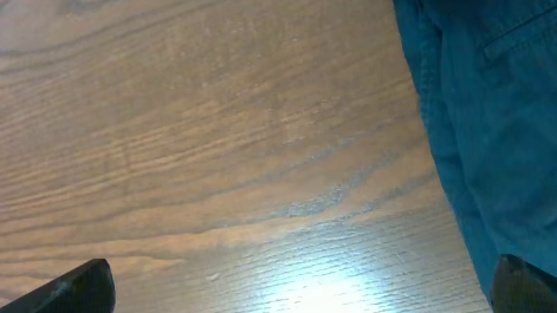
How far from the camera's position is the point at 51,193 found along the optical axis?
1.198 feet

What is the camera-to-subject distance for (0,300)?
0.391m

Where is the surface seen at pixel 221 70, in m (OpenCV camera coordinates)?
(-0.044, -0.069, 0.306)

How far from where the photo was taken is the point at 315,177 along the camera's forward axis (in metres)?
0.288

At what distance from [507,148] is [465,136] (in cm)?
2.6

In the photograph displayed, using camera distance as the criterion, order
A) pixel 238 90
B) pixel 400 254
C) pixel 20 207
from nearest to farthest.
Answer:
1. pixel 400 254
2. pixel 238 90
3. pixel 20 207

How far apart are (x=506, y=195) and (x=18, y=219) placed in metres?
0.419

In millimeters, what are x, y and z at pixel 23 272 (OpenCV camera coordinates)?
(-244, 111, 381)

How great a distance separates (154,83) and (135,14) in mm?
61

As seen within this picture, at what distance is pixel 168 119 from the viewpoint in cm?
32.3

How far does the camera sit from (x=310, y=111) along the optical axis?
0.939 feet

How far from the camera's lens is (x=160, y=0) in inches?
12.55

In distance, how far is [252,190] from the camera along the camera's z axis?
0.304 m

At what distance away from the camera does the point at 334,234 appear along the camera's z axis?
0.286 m

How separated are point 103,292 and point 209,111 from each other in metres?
0.226

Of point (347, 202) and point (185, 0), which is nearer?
point (347, 202)

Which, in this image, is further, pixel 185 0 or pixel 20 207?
pixel 20 207

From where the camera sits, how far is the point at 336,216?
284 mm

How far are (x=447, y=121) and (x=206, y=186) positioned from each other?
7.45 inches

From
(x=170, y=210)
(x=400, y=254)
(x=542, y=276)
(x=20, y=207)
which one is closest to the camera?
(x=542, y=276)

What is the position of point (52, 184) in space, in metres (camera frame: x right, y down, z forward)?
(-0.208, 0.026, 0.364)

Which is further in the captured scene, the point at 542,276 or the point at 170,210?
the point at 170,210

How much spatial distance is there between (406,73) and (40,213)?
0.347 m
